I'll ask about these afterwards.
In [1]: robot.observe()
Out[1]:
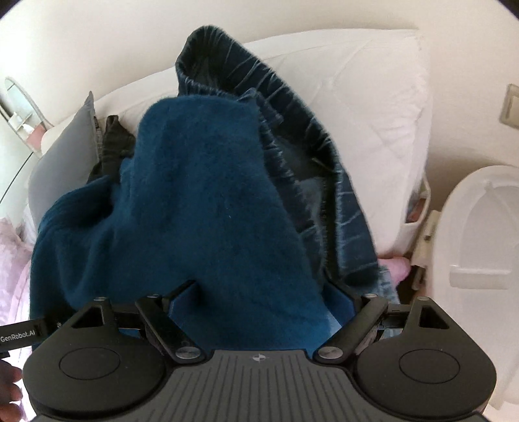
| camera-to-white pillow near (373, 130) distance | 23.9 cm |
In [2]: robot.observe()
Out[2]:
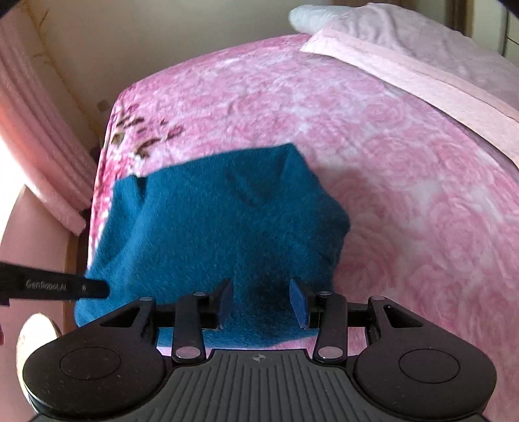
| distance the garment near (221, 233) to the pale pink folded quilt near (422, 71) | 51.0 cm |
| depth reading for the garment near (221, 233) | 21.9 cm |
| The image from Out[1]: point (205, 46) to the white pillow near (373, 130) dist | 20.4 cm |
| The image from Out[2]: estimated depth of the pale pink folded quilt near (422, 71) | 32.7 cm |
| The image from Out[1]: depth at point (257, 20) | 31.5 cm |
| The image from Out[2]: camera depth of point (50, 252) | 86.6 cm |
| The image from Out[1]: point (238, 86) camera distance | 20.0 cm |
